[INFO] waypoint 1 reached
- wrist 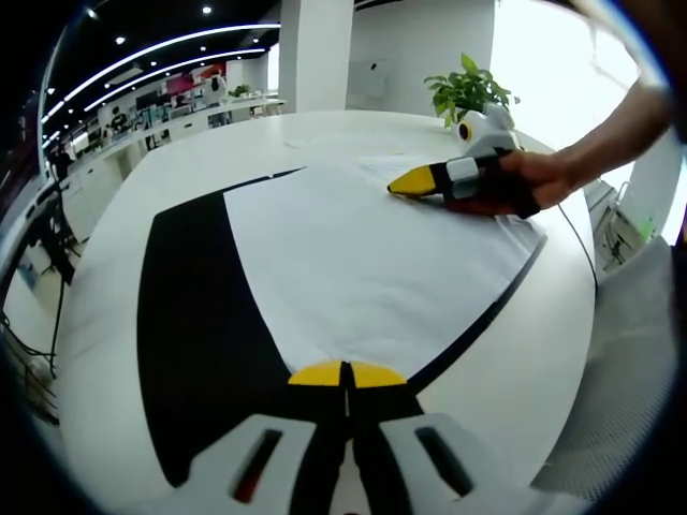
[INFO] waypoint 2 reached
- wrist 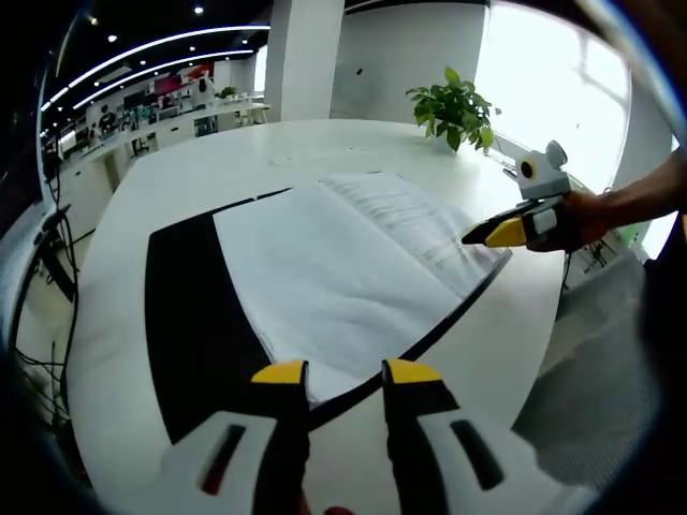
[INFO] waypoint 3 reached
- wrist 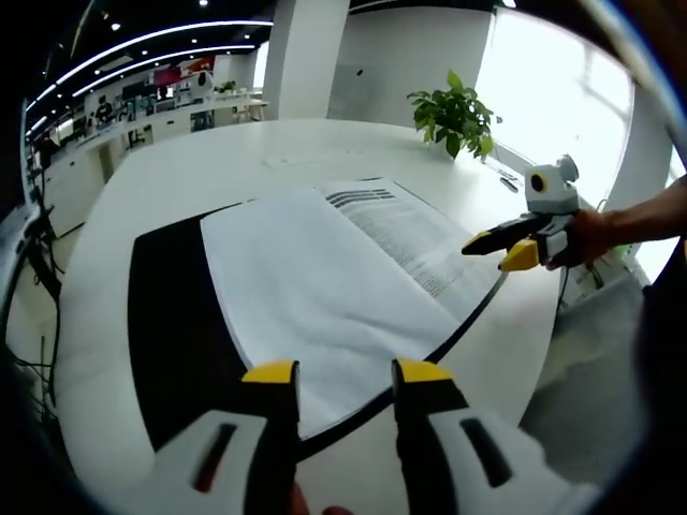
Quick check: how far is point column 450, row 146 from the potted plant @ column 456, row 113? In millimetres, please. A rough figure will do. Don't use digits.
One hundred forty-seven millimetres
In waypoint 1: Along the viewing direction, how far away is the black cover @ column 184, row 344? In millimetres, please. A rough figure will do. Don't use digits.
One hundred seventeen millimetres
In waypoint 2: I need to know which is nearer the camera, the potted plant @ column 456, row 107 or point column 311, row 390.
Point column 311, row 390
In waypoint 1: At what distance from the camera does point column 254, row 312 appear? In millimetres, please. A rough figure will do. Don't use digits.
One hundred forty-three millimetres
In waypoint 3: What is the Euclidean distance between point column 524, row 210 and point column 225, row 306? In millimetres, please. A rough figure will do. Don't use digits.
Eight hundred forty-three millimetres
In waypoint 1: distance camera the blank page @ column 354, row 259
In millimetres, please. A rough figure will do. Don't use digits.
One hundred eighty-four millimetres
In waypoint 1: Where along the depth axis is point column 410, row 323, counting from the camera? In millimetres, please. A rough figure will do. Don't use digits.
One hundred forty-one millimetres
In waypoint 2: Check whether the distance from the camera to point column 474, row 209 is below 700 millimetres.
Yes
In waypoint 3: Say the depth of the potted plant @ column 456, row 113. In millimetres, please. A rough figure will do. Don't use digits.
Six hundred fifty-eight millimetres
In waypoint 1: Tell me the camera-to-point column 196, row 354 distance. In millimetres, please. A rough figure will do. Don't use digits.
One hundred fourteen millimetres
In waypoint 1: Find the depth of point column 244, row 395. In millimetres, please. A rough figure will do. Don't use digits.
One hundred two millimetres
